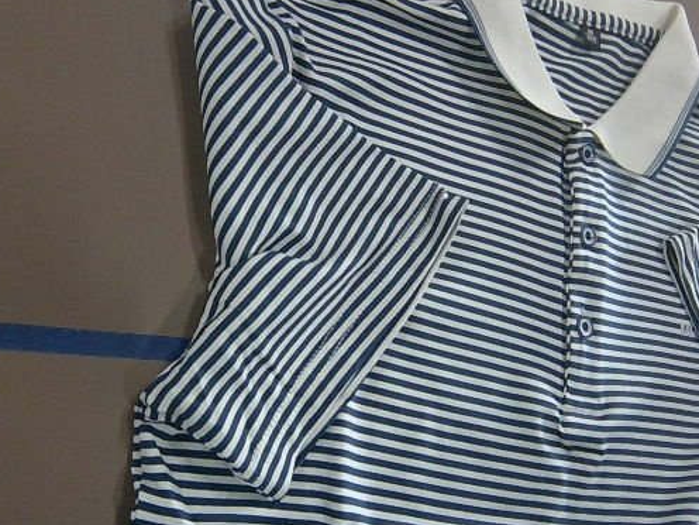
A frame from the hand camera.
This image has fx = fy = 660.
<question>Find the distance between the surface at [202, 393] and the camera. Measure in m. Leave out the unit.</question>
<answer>0.249</answer>
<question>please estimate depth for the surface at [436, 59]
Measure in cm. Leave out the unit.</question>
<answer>35.3</answer>
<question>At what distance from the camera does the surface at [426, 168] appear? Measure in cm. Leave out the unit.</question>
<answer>33.3</answer>
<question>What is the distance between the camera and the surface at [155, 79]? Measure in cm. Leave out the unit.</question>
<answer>28.2</answer>
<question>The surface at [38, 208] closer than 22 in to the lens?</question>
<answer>yes</answer>
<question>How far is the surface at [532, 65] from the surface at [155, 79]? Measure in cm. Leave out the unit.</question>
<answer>20.5</answer>
